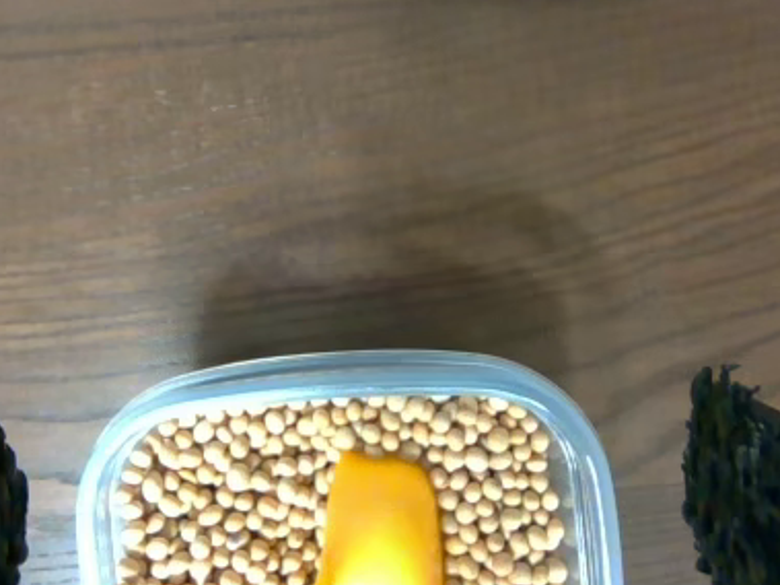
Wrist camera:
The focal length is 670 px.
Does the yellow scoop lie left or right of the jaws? Right!
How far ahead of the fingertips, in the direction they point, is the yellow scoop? It's 6.6 centimetres.
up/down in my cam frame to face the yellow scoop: I'd say down.
